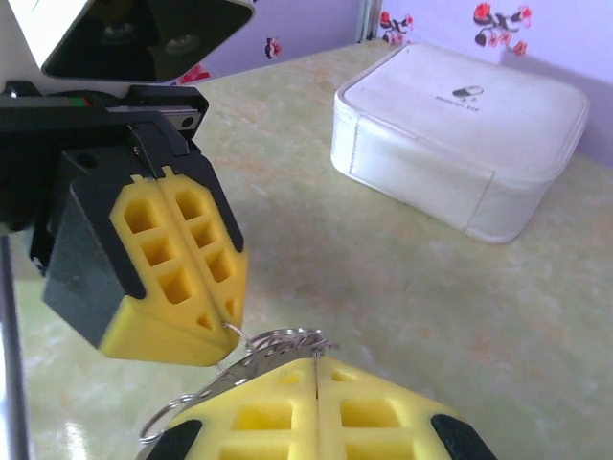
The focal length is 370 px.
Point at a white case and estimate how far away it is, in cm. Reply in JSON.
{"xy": [461, 136], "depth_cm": 39.0}
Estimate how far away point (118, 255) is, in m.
0.105
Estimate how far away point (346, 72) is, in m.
0.677
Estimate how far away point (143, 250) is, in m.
0.113
